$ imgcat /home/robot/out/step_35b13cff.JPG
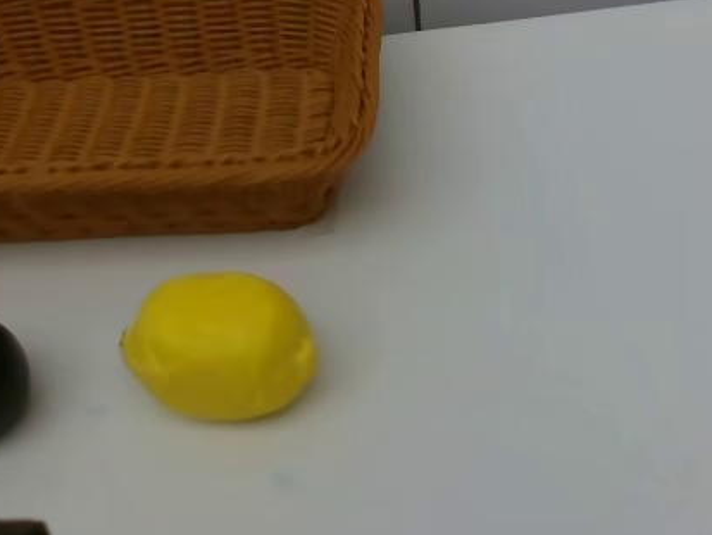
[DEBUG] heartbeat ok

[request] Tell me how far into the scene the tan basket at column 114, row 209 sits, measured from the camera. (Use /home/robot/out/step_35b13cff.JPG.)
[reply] 0.528m
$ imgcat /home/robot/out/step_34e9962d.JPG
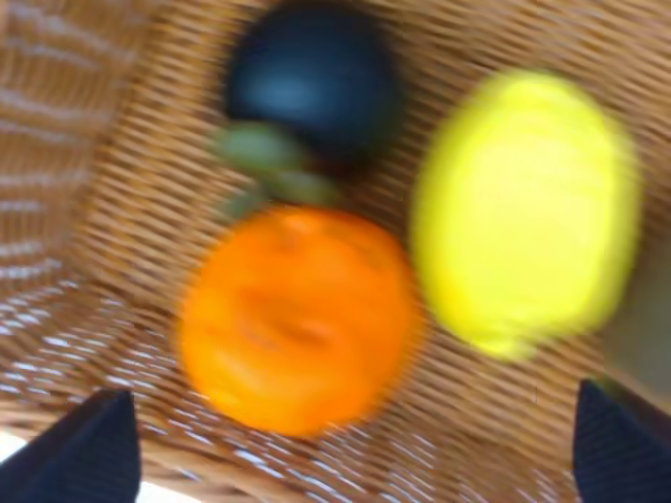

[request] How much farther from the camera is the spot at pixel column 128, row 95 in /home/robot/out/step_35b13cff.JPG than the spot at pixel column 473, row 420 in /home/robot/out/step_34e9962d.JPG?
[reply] 0.393m
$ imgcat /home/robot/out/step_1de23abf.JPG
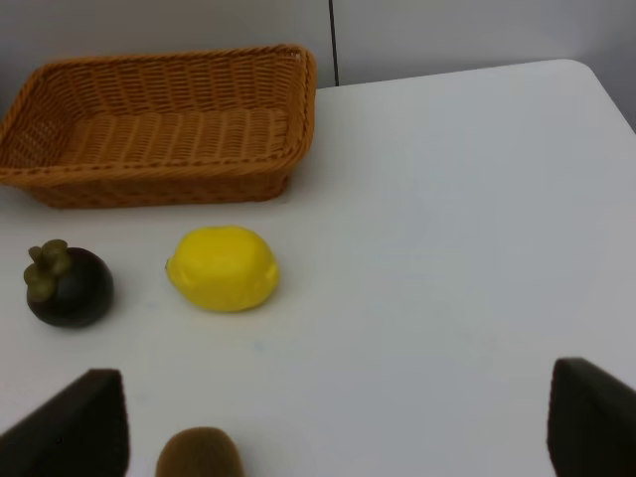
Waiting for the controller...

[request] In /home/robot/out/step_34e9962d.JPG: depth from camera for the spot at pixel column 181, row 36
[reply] 0.235m
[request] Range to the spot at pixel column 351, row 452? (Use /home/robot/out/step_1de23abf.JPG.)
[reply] 0.388m
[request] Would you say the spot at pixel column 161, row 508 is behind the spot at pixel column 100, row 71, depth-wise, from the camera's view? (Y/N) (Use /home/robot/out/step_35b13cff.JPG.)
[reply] N
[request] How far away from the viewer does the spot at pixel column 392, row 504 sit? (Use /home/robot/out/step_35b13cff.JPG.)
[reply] 0.432m
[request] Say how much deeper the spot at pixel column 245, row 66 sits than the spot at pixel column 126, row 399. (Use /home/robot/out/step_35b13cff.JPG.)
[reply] 0.171m
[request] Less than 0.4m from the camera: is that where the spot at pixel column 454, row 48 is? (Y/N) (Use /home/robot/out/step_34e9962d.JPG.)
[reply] Y
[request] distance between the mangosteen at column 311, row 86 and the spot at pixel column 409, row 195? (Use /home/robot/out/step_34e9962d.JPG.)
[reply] 0.071m
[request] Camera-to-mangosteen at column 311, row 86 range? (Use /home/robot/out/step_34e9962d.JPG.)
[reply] 0.190m
